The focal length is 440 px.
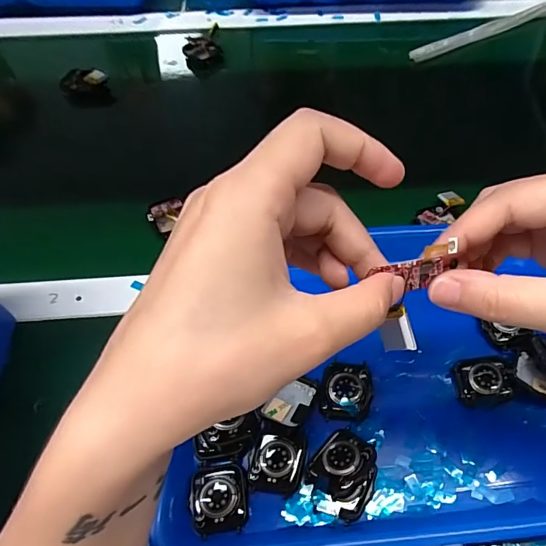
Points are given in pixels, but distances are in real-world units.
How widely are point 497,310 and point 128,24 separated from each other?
27.65 inches

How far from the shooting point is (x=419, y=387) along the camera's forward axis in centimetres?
31.0

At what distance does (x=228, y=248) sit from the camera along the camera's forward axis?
0.135 meters

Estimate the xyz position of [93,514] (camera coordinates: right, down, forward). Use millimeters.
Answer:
(-59, 82, 146)

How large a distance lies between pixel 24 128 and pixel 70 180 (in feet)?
0.771

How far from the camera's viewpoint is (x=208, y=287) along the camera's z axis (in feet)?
0.441

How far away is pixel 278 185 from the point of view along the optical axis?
0.143 metres

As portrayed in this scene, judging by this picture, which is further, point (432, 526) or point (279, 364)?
point (432, 526)

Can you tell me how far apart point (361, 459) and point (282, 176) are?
0.672ft

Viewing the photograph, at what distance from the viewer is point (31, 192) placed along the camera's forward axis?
1.720 meters

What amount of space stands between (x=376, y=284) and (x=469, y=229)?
0.048 m

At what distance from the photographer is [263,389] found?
5.44 inches

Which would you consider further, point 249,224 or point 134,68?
point 134,68

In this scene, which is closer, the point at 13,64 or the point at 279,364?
the point at 279,364

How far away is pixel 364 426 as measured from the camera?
11.63 inches

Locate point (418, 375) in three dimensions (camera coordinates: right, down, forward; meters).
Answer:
(0.114, 0.081, 0.316)

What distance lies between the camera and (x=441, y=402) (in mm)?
299

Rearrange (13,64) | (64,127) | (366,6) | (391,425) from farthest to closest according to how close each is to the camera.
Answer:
1. (64,127)
2. (13,64)
3. (366,6)
4. (391,425)

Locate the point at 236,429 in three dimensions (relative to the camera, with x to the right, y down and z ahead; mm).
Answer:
(-23, 111, 295)

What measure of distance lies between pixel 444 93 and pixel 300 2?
0.257m

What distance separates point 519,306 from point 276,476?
19.9cm

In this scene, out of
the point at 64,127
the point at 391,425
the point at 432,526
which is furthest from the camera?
the point at 64,127

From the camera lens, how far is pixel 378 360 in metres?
0.325
